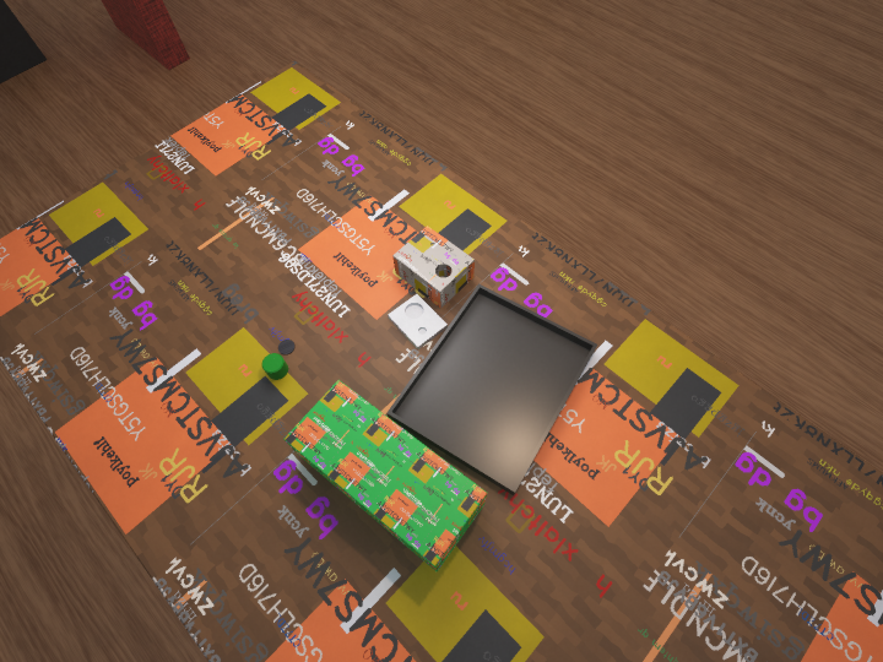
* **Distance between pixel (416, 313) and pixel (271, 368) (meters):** 0.194
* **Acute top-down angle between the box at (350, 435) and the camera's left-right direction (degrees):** 38
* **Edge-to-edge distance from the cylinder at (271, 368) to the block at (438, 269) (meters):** 0.189
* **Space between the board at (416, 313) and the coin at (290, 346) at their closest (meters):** 0.124
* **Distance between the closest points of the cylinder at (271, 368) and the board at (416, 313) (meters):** 0.141
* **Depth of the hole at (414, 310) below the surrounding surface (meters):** 0.007
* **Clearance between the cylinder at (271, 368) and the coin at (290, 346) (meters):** 0.009
